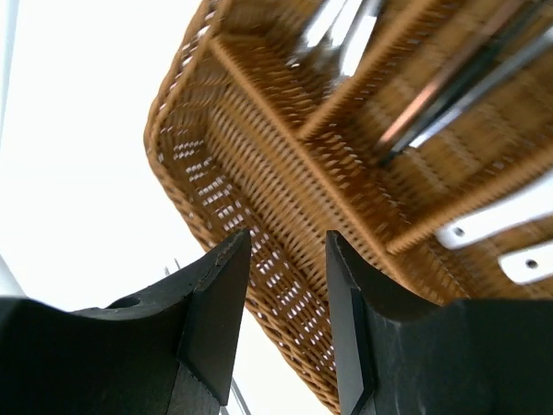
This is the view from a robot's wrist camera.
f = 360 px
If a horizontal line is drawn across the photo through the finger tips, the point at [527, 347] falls below it.
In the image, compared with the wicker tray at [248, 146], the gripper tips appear lower.
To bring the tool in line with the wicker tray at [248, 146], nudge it left.
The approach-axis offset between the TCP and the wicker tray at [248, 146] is 0.141 meters.
